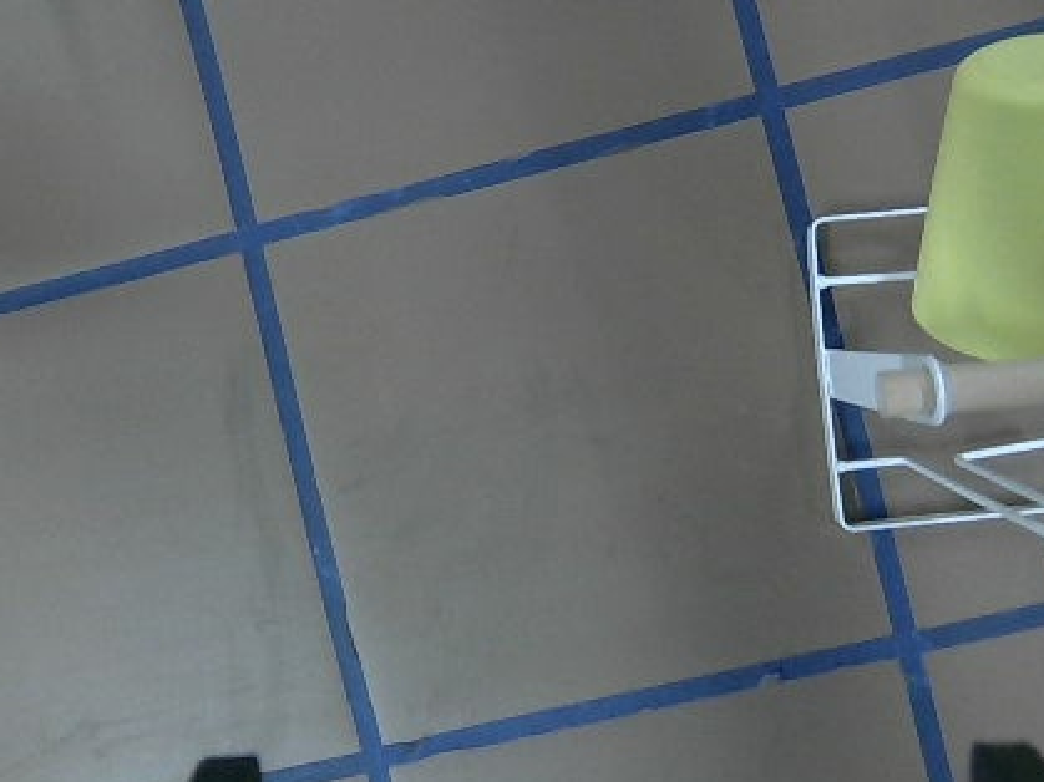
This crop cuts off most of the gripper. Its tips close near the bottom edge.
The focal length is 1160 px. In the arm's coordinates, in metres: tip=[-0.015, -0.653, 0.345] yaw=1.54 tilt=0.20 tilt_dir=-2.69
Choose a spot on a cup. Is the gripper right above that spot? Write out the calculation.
Cup: pixel (1042, 260)
Going straight down, the gripper lands at: (629, 539)
Offset right in the picture ≈ 0.125 m
Offset up in the picture ≈ 0.095 m
Picture right, in the arm's axes = (cos(yaw), sin(yaw)) = (cos(1.54), sin(1.54)) = (0.031, 1.000)
Picture up, in the arm's axes = (-sin(yaw), cos(yaw)) = (-1.000, 0.031)
Move = offset right * picture right + offset up * picture up = 0.125 * (0.031, 1.000) + 0.095 * (-1.000, 0.031) = (-0.091, 0.128) m
Goal = tip + move = (-0.015, -0.653) + (-0.091, 0.128) = (-0.106, -0.525) m
Length of the move = sqrt((-0.091)^2 + 0.128^2) = 0.157 m
Lined up (within 0.02 m)? 0.157 >= 0.02, so no
